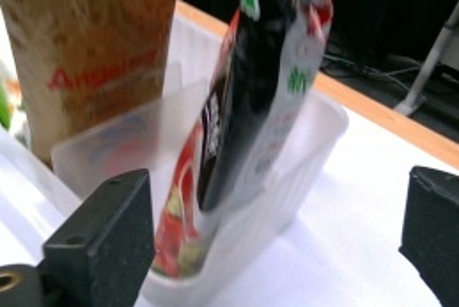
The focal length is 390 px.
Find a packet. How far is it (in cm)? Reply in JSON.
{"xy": [275, 36], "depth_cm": 10.4}
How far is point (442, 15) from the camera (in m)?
1.772
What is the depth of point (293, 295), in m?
0.241
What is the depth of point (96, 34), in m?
0.187
